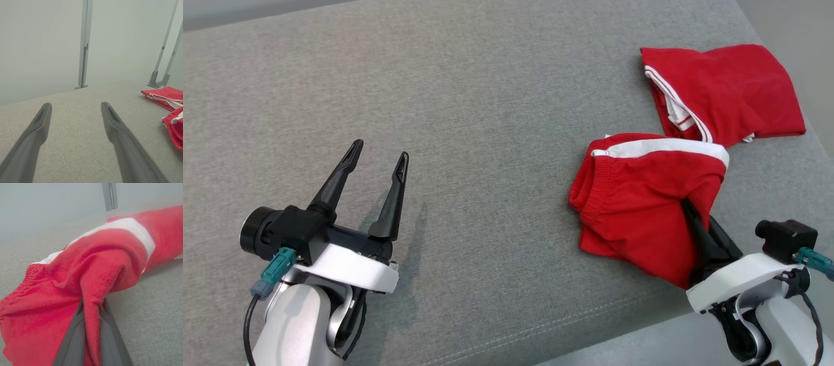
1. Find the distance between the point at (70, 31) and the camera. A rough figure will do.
~70 cm
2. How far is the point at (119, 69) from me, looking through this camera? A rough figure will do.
~111 cm
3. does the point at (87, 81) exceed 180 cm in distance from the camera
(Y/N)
N
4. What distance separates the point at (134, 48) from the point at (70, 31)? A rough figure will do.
~64 cm
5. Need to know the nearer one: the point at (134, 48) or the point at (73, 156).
the point at (73, 156)
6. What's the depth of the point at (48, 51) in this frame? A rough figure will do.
~66 cm
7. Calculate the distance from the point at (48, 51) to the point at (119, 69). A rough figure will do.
~65 cm
